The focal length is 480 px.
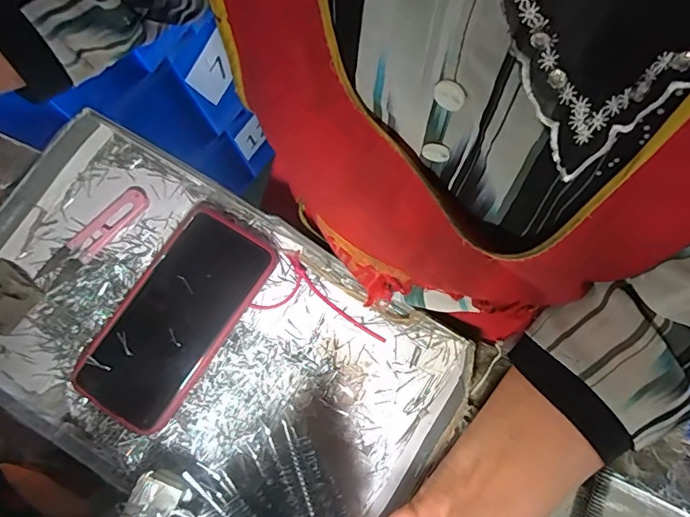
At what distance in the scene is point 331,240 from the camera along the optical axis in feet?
1.105

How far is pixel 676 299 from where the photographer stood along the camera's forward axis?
22.9cm

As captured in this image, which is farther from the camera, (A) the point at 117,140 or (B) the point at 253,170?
(B) the point at 253,170

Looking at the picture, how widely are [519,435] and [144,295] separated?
0.906 ft

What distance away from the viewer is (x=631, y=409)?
0.239 metres

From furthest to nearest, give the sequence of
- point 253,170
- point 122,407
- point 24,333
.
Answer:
point 253,170
point 24,333
point 122,407

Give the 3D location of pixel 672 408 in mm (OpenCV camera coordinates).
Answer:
(172, 79, 237)

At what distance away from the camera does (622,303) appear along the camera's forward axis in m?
0.259

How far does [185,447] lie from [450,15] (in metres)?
0.315

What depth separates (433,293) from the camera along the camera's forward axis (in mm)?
317

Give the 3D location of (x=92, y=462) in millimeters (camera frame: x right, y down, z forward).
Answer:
(-173, 141, 336)

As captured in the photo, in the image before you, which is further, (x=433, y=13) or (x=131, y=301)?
(x=131, y=301)

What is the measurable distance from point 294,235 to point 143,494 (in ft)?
0.648

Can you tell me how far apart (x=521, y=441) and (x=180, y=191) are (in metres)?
0.317

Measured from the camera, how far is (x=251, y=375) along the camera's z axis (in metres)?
0.360

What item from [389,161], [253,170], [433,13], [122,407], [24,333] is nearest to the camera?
[433,13]

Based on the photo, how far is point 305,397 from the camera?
0.353m

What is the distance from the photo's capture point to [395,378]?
0.353 metres

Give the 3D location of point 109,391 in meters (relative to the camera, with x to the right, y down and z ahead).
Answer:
(-0.165, 0.095, 0.348)

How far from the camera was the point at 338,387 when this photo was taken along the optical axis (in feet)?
1.161

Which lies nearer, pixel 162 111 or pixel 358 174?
pixel 358 174

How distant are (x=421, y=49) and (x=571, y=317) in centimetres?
18.4

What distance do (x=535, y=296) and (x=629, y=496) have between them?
181 millimetres
